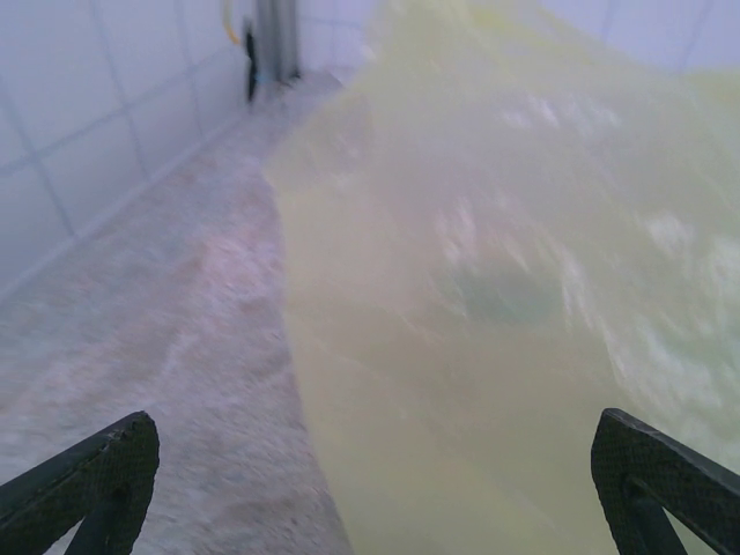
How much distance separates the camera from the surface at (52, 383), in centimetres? 18.6 centimetres
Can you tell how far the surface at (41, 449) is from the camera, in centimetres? 16.6 centimetres
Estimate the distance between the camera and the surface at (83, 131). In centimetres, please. 30.6 centimetres
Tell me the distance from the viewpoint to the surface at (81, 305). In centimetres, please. 22.0 centimetres
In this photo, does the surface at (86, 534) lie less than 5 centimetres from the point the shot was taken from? no
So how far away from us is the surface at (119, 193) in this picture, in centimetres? 34.6 centimetres
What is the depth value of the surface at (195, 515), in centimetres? 15.1 centimetres
